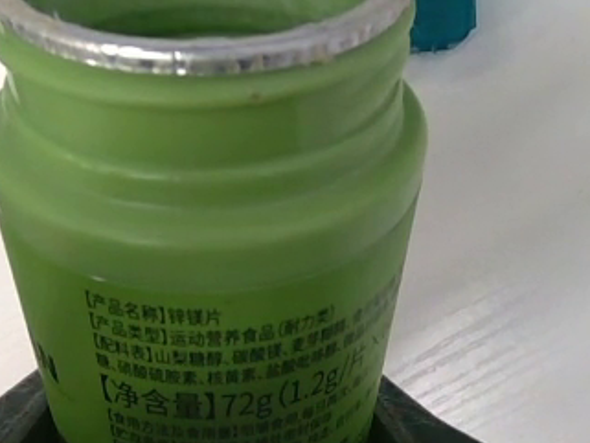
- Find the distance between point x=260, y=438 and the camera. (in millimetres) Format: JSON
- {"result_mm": 82}
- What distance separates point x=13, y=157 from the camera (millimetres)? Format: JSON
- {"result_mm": 69}
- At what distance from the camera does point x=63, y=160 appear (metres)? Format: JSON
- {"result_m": 0.06}
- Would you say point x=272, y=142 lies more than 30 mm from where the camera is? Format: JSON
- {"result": true}
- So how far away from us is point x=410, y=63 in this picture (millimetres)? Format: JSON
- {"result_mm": 234}
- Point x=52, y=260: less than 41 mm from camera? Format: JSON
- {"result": false}
